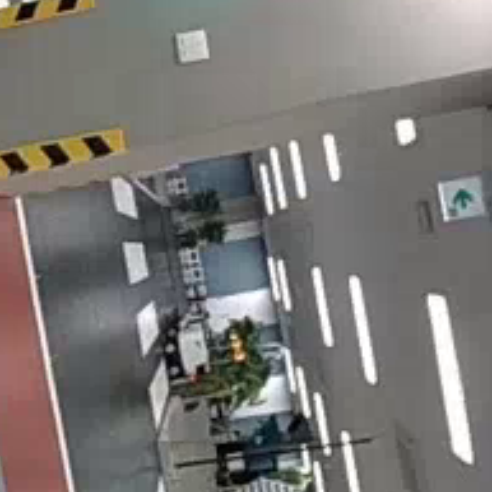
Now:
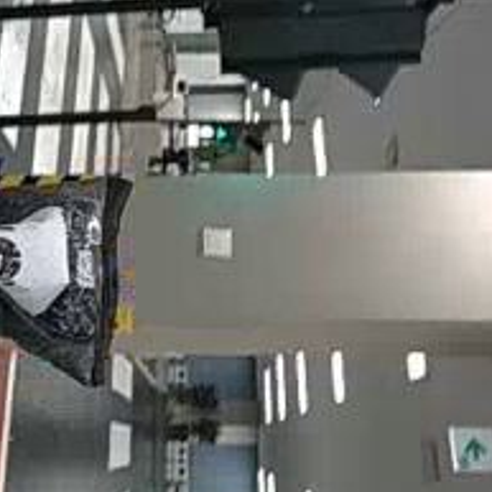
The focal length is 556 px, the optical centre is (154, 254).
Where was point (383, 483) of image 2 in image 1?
[382, 245]
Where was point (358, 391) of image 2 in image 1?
[352, 167]
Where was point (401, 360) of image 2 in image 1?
[389, 128]
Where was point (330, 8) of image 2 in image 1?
out of view
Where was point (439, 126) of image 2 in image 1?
out of view
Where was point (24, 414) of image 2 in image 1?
[43, 253]
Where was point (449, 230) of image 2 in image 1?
out of view
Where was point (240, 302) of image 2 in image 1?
[226, 103]
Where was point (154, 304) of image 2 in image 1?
[142, 123]
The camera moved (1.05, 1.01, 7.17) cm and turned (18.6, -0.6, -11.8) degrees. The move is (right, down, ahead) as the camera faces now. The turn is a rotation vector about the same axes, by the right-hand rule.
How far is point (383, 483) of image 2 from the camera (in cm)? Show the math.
In image 1: (382, 245)
Lens distortion: small
Corrected for the turn = (382, 245) rotated by (-18.6, 0.6, 11.8) degrees = (381, 483)
Parallax in x = 381 - 383 = -2 px, too small to triangulate
Estimated depth: about 483.2 cm
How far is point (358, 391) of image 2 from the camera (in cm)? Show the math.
In image 1: (352, 167)
Lens distortion: small
Corrected for the turn = (352, 167) rotated by (-18.6, 0.6, 11.8) degrees = (356, 392)
Parallax in x = 356 - 358 = -2 px, too small to triangulate
Estimated depth: about 558.9 cm
